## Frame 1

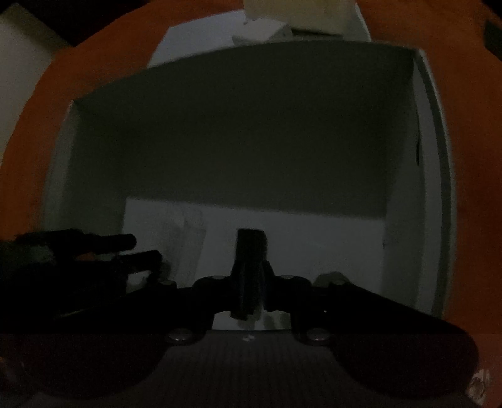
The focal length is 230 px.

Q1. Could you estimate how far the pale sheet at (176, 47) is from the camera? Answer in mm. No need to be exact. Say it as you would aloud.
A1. Three hundred four millimetres.

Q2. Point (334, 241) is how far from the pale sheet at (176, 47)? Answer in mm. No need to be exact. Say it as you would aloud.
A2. Three hundred seventy-nine millimetres.

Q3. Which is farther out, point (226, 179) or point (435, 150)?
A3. Point (226, 179).

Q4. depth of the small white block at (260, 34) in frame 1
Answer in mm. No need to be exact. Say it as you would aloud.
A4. Two hundred eighteen millimetres.

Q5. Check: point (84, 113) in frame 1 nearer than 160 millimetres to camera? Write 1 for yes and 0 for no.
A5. 0

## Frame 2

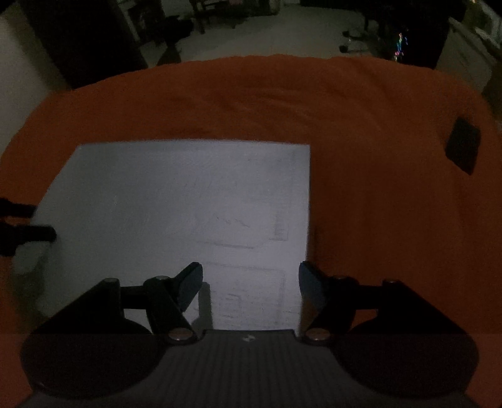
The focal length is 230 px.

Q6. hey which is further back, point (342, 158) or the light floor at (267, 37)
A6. The light floor at (267, 37).

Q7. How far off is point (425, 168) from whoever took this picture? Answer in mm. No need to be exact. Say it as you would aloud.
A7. Three hundred seventy millimetres.

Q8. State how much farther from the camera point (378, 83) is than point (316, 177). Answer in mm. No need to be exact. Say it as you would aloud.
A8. Ninety-one millimetres.

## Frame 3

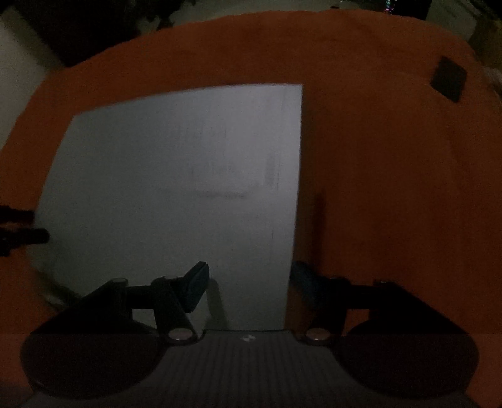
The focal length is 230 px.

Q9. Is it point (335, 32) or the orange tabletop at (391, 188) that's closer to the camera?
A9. The orange tabletop at (391, 188).

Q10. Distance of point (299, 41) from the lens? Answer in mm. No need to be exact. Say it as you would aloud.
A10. Four hundred fifty-four millimetres.

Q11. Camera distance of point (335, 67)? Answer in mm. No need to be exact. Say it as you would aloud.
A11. Four hundred eight millimetres.

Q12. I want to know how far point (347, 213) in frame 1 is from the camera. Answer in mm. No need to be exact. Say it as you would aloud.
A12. Two hundred eighteen millimetres.

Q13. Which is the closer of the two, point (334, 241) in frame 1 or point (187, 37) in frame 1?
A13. Point (334, 241) in frame 1.

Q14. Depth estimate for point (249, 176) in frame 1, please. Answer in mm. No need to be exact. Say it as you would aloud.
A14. Two hundred fifty-one millimetres.

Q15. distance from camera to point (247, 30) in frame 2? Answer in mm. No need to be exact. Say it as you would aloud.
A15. One thousand six hundred eighty millimetres.

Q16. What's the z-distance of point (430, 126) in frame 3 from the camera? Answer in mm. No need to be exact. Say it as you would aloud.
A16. Three hundred twenty-nine millimetres.

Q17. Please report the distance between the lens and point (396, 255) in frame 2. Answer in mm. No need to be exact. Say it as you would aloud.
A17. Three hundred sixteen millimetres.

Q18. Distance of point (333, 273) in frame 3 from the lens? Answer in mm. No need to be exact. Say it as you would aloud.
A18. Two hundred ninety-nine millimetres.

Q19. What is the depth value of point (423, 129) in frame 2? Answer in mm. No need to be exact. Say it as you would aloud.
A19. Four hundred ten millimetres.

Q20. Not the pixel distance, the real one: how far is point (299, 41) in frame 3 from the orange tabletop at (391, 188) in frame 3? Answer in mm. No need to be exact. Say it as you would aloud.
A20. Four hundred eighteen millimetres.

